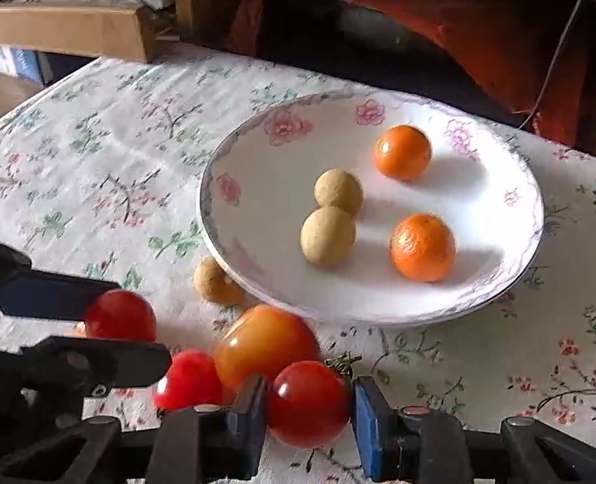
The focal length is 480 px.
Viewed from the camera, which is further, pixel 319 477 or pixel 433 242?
pixel 433 242

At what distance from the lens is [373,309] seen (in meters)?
0.219

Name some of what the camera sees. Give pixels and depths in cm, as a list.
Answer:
- small tomato (189,380): 18.8 cm

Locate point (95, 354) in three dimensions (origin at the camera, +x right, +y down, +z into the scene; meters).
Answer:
(-0.058, 0.032, 0.128)

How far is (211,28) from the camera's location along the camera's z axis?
17.46 inches

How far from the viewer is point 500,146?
0.267 metres

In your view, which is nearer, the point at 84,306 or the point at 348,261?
the point at 84,306

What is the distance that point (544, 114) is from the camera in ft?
1.314

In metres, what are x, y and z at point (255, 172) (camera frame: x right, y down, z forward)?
(-0.025, -0.041, 0.282)

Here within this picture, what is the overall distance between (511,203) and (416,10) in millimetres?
222

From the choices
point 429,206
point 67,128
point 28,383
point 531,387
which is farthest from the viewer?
point 67,128

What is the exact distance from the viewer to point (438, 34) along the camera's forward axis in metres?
0.367

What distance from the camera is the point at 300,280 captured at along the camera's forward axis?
236 millimetres

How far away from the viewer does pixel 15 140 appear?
1.107 feet

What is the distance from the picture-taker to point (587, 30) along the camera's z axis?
1.455 feet

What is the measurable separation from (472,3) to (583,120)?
0.171 m

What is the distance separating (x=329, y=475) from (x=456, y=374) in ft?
0.244

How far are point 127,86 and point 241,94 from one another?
0.105 metres
